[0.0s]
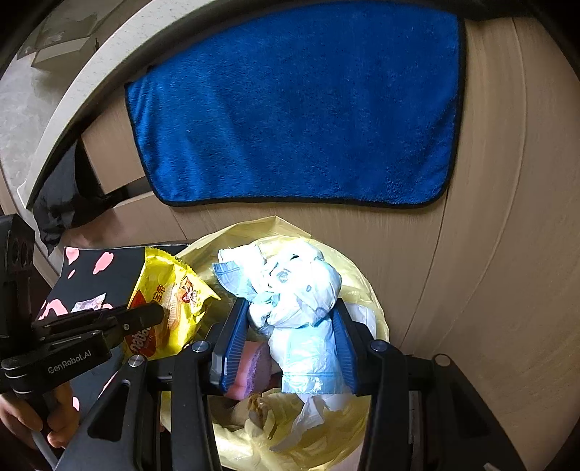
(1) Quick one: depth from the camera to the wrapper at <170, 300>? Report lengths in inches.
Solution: 6.4
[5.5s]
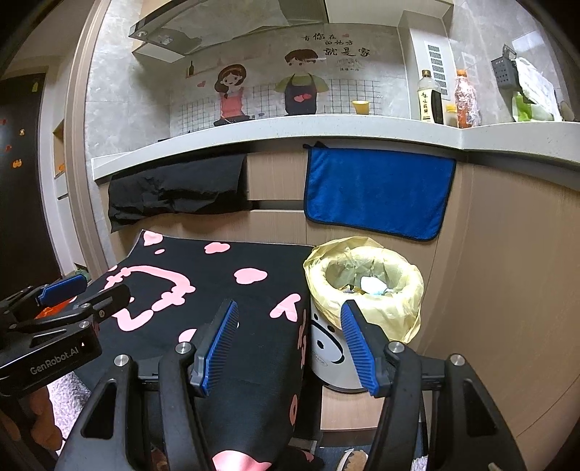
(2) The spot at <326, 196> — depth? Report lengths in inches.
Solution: 20.7
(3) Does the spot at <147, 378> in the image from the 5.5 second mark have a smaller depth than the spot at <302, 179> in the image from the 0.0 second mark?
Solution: yes
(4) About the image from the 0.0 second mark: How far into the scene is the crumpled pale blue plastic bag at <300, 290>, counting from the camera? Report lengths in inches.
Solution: 4.0
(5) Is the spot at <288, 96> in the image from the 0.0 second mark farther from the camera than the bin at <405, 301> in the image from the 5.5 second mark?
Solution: no
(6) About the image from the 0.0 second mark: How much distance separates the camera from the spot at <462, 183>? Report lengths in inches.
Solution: 7.1
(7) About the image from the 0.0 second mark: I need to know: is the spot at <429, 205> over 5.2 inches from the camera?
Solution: yes
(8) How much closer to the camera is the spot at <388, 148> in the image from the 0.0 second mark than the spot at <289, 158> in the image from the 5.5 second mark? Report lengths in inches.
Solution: 13.4
